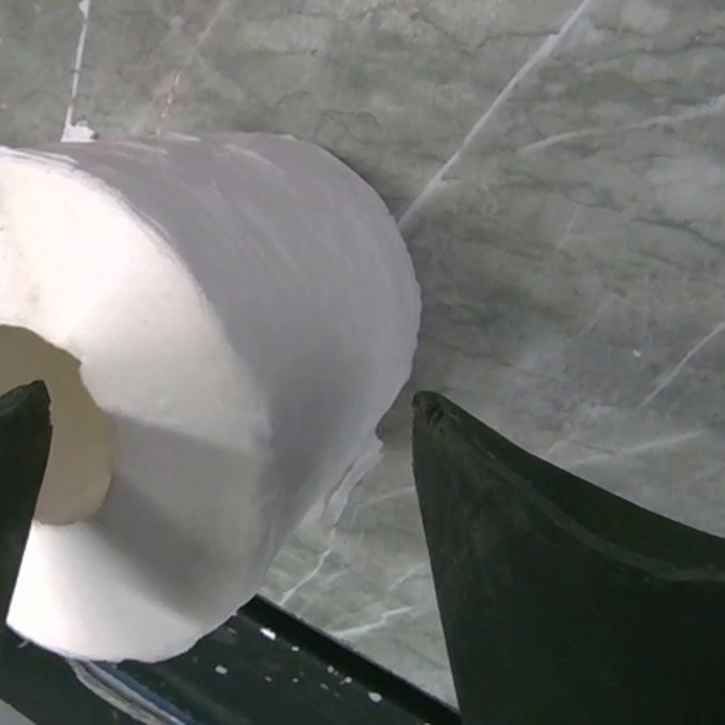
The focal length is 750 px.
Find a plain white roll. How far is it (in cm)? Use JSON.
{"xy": [167, 272], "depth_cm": 12.0}
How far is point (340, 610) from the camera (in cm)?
24.7
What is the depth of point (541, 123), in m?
0.183
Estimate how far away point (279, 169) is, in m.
0.170
